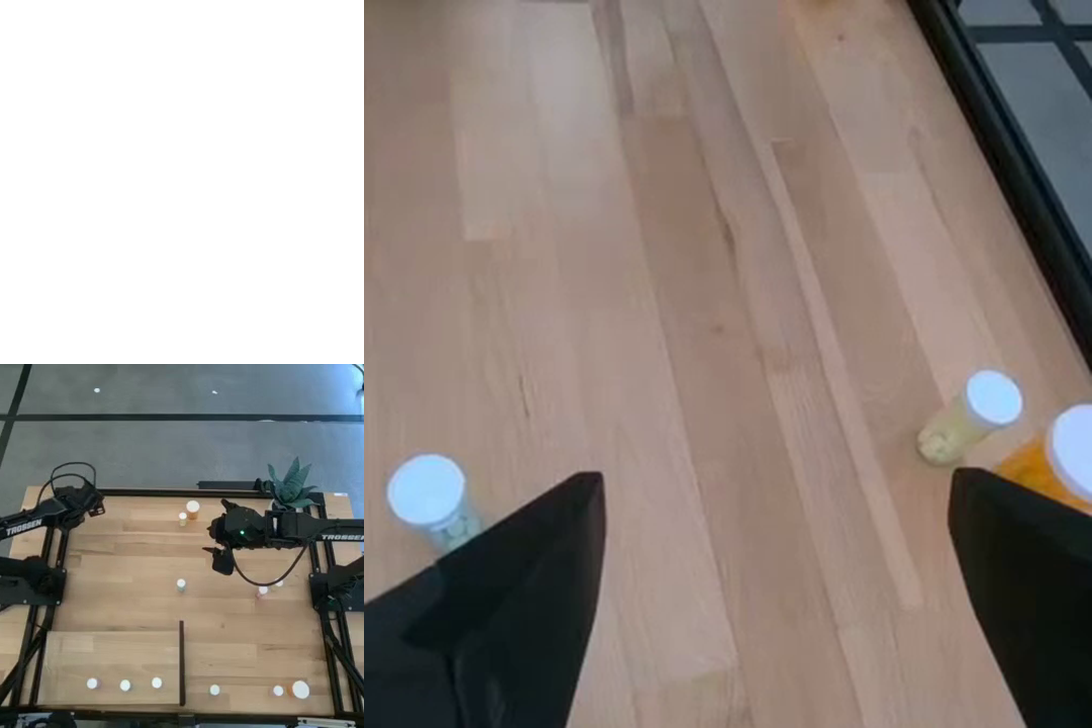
Prompt: How far forward until the jaws are level with the greenish bottle near [429, 496]? (in inches)
Response: It's 4.9 inches.

Prompt: Measure the sideways offset of the greenish bottle near [429, 496] from the jaws. (in inches)
Response: That's 4.7 inches left.

